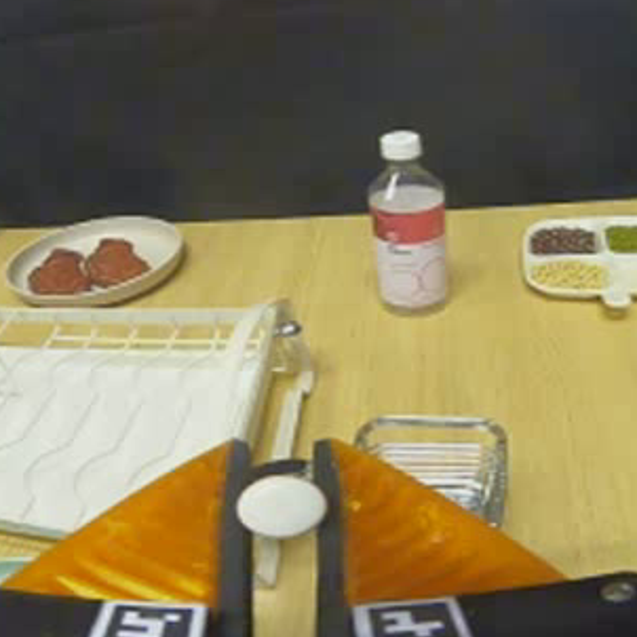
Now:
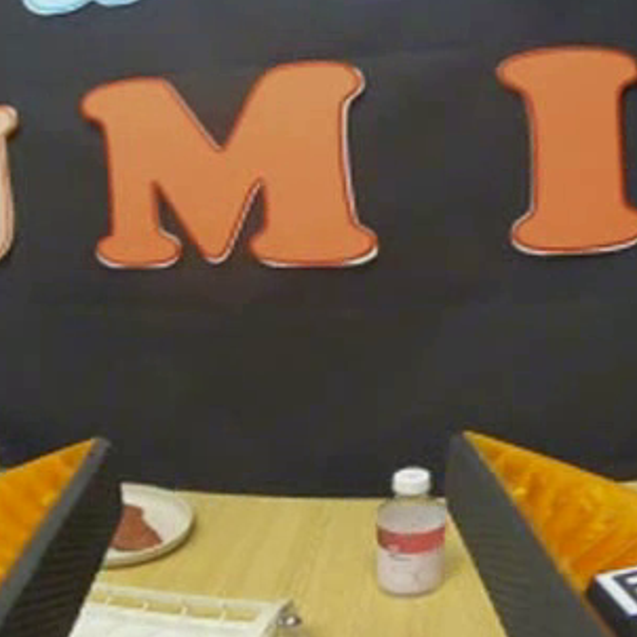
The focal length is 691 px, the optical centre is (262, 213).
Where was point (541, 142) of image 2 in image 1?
out of view
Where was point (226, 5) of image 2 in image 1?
out of view
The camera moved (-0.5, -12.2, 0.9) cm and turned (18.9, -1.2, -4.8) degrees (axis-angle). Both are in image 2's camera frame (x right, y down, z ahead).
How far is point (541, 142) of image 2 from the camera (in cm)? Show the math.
Match in image 1: out of view, so can't triangulate
Estimated depth: about 70.7 cm
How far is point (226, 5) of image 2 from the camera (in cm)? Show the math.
Match in image 1: out of view, so can't triangulate
Estimated depth: about 79.3 cm
